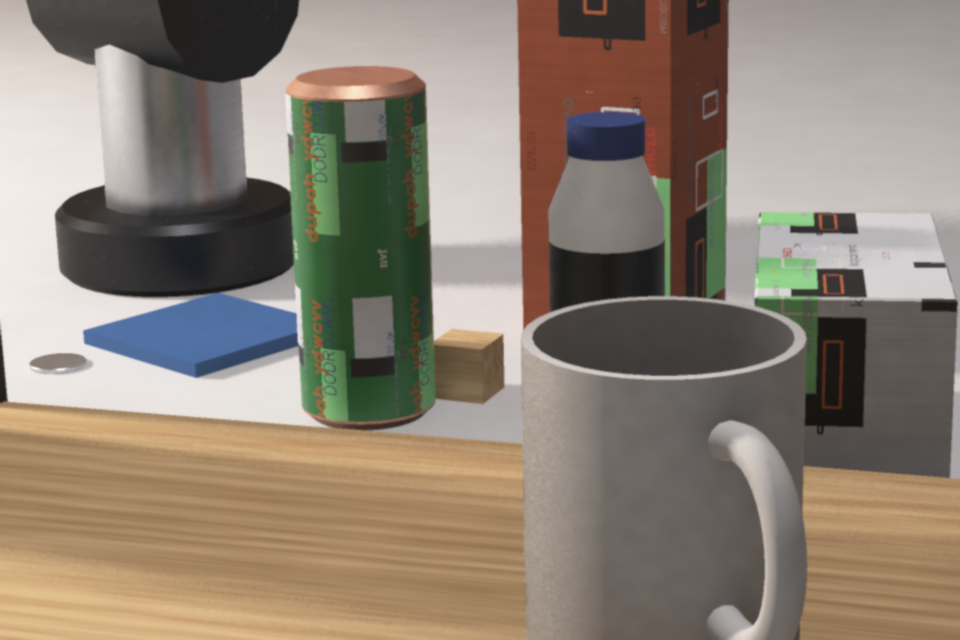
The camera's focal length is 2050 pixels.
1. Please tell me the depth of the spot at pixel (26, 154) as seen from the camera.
About 51.7 in.
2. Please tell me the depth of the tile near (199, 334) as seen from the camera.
About 35.3 in.
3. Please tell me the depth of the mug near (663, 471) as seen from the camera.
About 20.1 in.
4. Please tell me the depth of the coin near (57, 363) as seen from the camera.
About 34.4 in.
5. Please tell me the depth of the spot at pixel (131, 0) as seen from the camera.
About 37.0 in.
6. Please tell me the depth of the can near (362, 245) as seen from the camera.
About 30.1 in.
